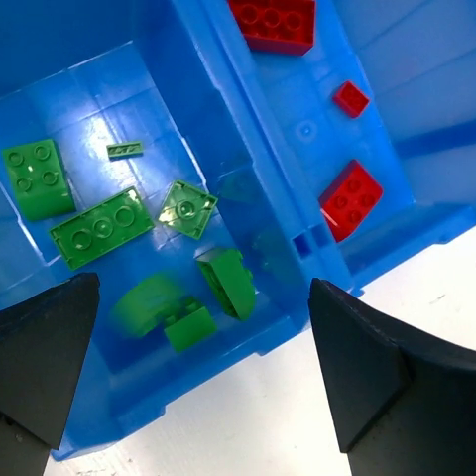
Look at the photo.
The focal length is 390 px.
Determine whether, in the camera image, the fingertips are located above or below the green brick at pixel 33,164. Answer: below
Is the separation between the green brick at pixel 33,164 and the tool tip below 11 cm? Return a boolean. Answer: false
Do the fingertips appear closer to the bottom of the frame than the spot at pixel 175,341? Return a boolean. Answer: false
